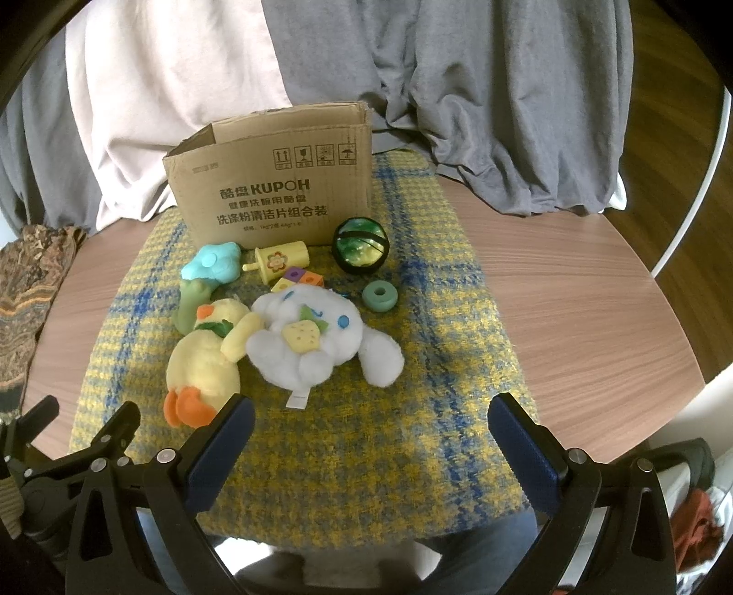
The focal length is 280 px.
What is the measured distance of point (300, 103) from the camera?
42.6 centimetres

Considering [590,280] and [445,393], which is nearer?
[445,393]

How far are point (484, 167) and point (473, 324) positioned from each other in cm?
33.3

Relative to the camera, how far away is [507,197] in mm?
393

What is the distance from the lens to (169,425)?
197mm

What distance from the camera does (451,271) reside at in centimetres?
30.8

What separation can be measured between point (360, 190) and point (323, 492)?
0.276 metres

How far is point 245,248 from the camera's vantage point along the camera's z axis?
0.326 meters

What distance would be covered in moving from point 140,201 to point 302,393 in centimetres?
50.2

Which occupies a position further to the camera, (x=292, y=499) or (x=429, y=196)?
(x=429, y=196)

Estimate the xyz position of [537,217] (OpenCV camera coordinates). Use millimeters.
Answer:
(286, -168, 408)

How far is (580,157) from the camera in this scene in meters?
0.370

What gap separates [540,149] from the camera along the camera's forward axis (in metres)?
0.329

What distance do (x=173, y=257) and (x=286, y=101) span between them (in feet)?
1.217

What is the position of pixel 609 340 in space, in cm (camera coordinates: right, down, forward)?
(30.1, 3.3, 26.2)

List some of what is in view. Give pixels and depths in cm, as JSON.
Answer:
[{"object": "cardboard box", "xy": [275, 183], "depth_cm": 25.7}, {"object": "white plush", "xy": [321, 339], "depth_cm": 19.5}]

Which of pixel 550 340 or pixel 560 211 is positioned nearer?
pixel 550 340

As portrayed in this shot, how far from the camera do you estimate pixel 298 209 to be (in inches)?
11.29
